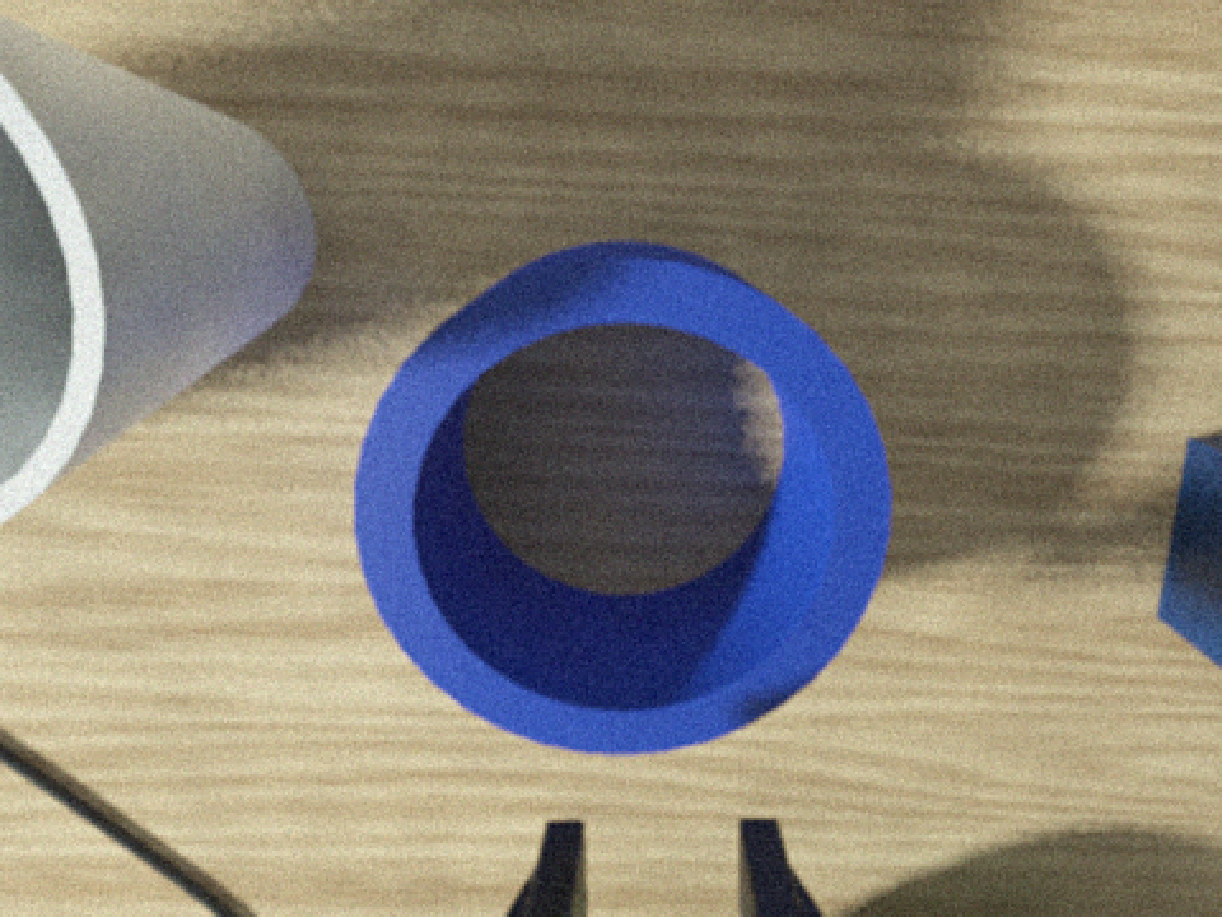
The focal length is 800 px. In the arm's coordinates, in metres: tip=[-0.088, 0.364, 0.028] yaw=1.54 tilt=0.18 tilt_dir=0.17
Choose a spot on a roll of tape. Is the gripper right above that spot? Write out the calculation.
Roll of tape: pixel (622, 643)
Where the gripper would land: (649, 641)
Error right in the picture ≈ -0.006 m
Error up in the picture ≈ 0.014 m
Picture right, in the arm's axes = (cos(yaw), sin(yaw)) = (cos(1.54), sin(1.54)) = (0.031, 1.000)
Picture up, in the arm's axes = (-sin(yaw), cos(yaw)) = (-1.000, 0.031)
Move = error right × picture right + error up × picture up = -0.006 × (0.031, 1.000) + 0.014 × (-1.000, 0.031) = (-0.014, -0.006) m
Target = tip + move = (-0.088, 0.364) + (-0.014, -0.006) = (-0.102, 0.358) m
Length of the move = √((-0.014)² + (-0.006)²) = 0.015 m
Lined up (within 0.02 m)? 0.015 < 0.02, so yes
